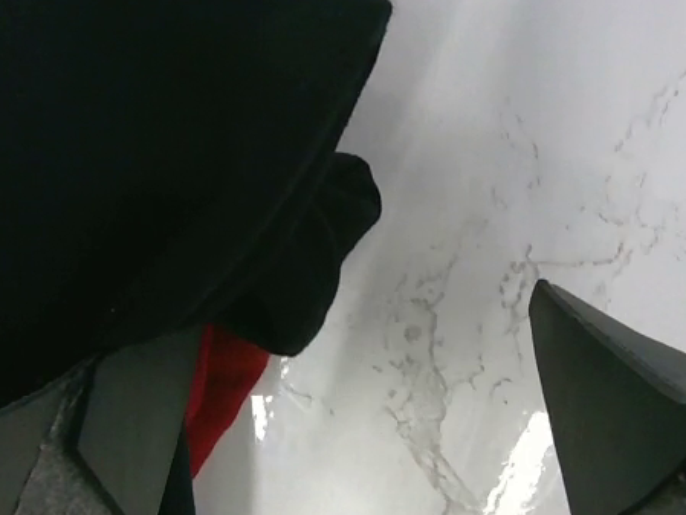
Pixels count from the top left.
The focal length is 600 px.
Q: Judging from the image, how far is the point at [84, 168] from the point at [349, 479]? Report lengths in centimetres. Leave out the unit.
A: 11.1
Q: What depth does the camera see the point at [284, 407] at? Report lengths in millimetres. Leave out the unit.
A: 173
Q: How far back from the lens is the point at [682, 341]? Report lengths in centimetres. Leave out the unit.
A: 15.8
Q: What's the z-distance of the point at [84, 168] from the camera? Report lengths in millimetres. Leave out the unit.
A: 117
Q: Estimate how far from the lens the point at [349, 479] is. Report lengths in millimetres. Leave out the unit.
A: 174
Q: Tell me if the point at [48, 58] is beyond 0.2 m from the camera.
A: no
